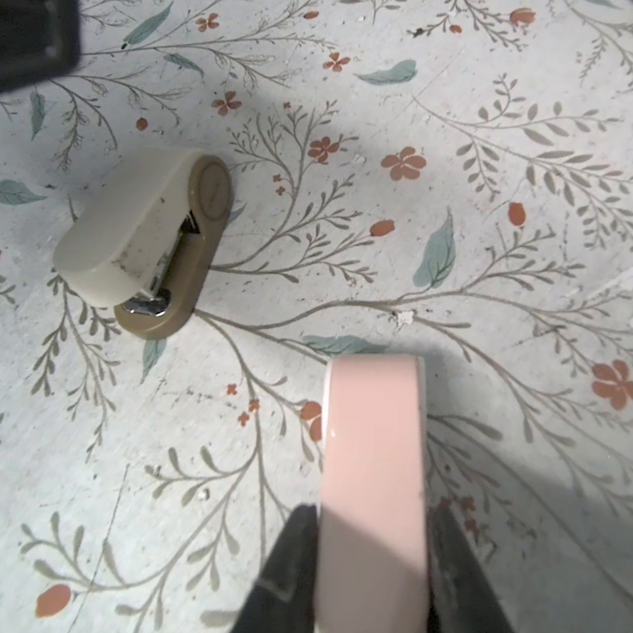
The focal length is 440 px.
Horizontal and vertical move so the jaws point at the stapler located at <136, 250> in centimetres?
Left by 7.1 cm / up by 3.4 cm
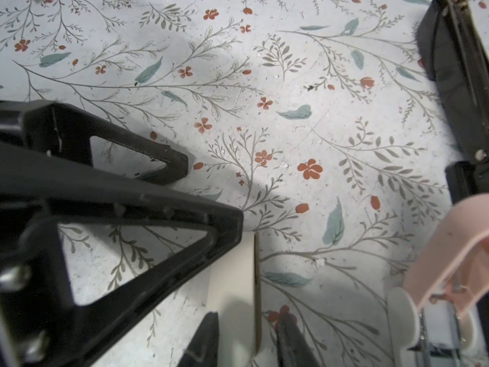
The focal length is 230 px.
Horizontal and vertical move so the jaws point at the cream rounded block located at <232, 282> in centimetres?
Left by 0.7 cm / up by 0.4 cm
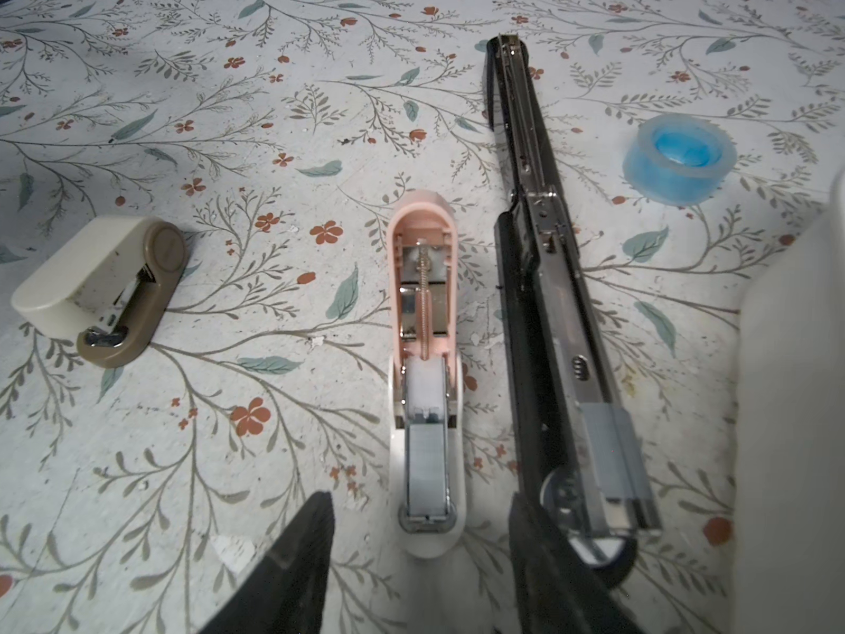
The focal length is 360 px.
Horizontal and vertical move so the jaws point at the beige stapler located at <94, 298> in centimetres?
Left by 12.8 cm / up by 2.7 cm
